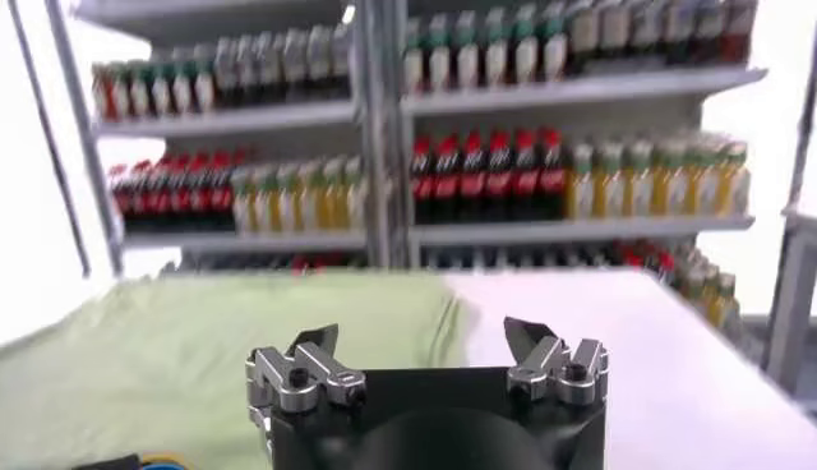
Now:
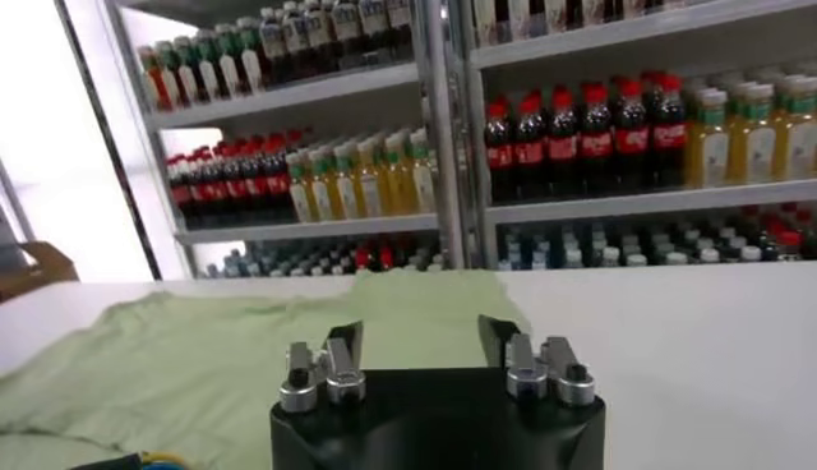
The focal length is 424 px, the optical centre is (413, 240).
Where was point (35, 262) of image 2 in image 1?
out of view
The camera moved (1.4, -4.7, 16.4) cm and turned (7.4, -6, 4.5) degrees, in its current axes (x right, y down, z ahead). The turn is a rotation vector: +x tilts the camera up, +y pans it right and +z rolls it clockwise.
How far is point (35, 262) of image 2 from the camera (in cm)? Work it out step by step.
Same point in image 1: out of view, so can't triangulate
Depth by eye ~ 252.2 cm
